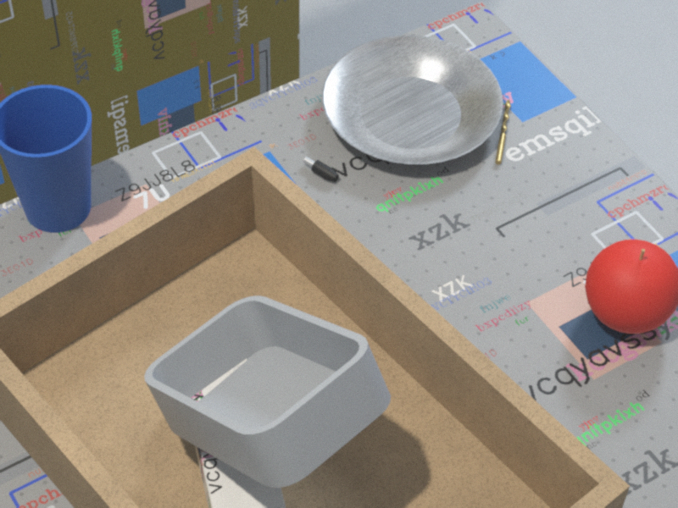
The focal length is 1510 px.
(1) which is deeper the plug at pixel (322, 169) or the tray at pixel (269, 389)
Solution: plug
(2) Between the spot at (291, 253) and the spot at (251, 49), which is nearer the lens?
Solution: spot at (291, 253)
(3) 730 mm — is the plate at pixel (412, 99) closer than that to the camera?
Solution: no
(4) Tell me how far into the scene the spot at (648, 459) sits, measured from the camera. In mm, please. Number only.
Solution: 1053
